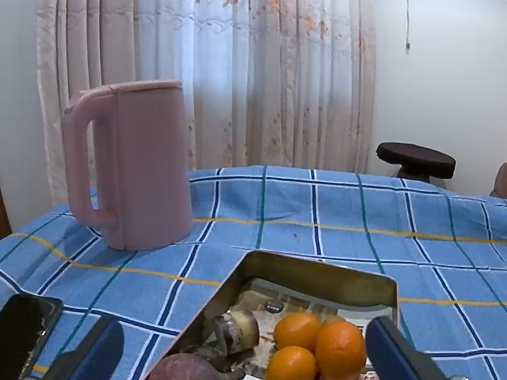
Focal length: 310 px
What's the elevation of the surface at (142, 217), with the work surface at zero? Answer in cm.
Its height is 3.9 centimeters.
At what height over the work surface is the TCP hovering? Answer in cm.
I'd estimate 10.7 centimeters.
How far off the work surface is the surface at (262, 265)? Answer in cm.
It's 2.8 centimeters up.
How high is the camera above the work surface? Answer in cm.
It's 19.9 centimeters up.
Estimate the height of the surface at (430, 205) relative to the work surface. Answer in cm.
It's 4.2 centimeters up.
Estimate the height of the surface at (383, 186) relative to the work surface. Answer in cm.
It's 5.5 centimeters up.
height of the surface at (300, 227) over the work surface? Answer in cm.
Its height is 0.0 centimeters.
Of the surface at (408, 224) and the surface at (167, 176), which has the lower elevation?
It's the surface at (408, 224).
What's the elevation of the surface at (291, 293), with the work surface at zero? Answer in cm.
It's 0.0 centimeters up.
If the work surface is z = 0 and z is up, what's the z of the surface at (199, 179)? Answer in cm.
It's 3.9 centimeters up.
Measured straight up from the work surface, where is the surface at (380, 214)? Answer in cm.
Its height is 2.1 centimeters.
